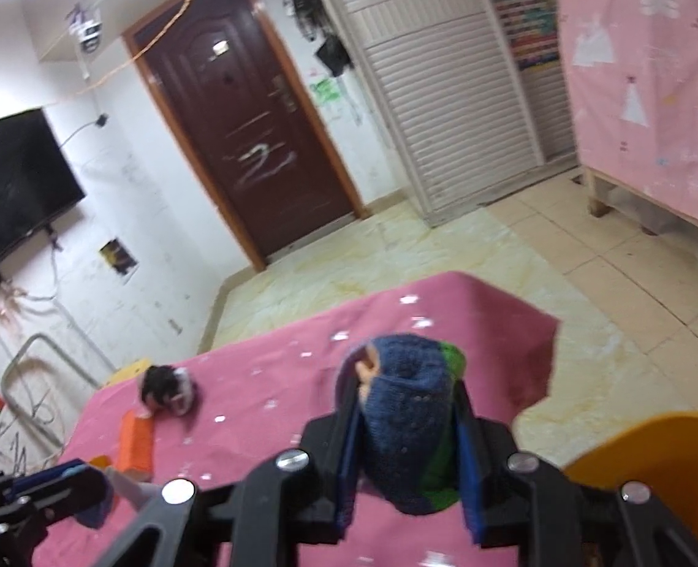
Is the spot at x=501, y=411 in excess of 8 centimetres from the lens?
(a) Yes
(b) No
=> (a)
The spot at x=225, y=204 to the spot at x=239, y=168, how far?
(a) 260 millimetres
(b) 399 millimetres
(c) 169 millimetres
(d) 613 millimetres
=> (a)
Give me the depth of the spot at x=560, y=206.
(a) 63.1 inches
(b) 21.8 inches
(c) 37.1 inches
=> (a)
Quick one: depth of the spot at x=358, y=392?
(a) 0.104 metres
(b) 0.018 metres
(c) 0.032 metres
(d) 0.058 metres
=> (a)
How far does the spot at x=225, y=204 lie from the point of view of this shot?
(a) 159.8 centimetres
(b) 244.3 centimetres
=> (b)
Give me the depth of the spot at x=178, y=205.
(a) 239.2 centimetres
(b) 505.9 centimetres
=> (a)
